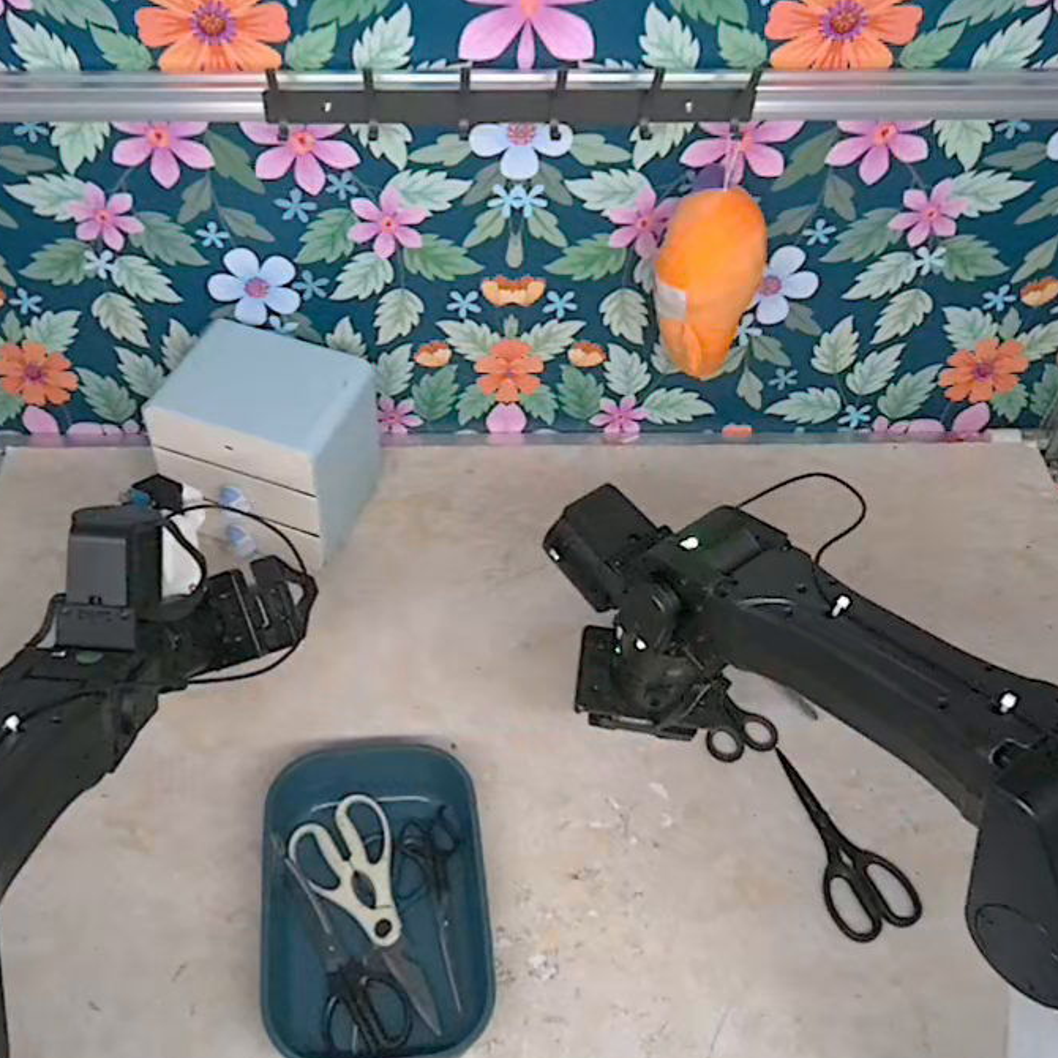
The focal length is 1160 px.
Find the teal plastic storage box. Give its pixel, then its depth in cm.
(296, 780), 91.0 cm
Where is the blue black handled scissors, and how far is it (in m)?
(351, 1014), 0.846 m
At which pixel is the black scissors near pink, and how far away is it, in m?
(436, 837), 0.934 m
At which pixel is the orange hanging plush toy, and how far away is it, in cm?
(711, 281), 98.8 cm
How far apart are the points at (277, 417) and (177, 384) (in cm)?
10.1
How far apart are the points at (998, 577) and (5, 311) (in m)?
1.006
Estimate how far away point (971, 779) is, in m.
0.521
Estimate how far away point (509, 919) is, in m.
0.907
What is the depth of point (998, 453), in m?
1.233
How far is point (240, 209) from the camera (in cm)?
105.8
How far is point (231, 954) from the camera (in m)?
0.889
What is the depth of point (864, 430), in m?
1.267
